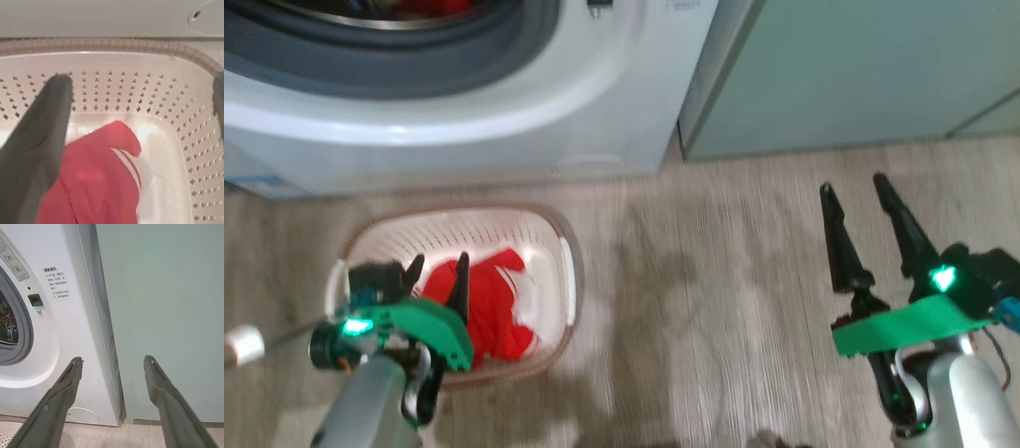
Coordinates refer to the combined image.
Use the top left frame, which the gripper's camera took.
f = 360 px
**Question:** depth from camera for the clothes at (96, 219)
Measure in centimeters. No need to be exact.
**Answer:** Its depth is about 36 cm.

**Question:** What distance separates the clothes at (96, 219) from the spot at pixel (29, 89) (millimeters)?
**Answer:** That's roughly 138 mm.

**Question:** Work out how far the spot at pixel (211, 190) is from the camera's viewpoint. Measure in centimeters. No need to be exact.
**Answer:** 36 cm or so.

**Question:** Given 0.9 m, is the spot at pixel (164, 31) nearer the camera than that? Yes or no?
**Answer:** yes

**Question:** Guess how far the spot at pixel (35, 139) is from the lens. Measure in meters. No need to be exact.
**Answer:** Its depth is about 0.09 m.

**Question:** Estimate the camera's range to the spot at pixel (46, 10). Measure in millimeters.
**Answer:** Estimated at 376 mm.

